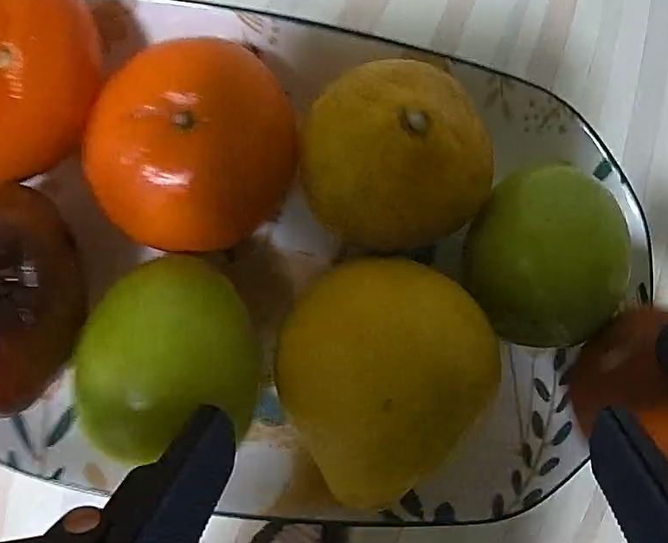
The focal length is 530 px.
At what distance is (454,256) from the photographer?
0.599 feet

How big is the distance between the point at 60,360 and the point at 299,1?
15.6cm

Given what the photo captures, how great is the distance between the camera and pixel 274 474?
0.528 feet

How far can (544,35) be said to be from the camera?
0.210m

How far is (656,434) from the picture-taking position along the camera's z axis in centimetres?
13.1

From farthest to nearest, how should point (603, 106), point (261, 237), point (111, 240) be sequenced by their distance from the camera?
point (603, 106), point (261, 237), point (111, 240)

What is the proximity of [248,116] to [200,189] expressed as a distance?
0.074 ft

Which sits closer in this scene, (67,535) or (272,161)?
(67,535)

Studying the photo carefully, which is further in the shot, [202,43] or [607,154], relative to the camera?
[607,154]

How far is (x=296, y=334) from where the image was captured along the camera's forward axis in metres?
0.133

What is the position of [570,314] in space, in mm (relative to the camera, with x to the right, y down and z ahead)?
(68, 13, 142)

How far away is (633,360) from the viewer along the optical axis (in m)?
0.137

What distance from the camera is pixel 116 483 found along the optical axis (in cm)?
14.5

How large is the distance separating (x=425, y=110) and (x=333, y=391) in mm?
72

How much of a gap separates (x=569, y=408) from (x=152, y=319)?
149mm

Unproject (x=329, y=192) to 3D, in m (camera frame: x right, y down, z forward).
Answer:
(-0.001, -0.021, 0.141)

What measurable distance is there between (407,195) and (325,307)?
0.035m

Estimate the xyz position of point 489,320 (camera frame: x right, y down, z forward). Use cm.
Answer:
(4.6, 1.5, 15.3)

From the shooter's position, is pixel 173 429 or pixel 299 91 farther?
pixel 299 91

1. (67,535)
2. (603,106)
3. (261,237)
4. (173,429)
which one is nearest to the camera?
(67,535)

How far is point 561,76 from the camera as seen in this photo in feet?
0.688

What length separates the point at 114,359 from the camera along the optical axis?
12.0 cm

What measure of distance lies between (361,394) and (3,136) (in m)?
0.114
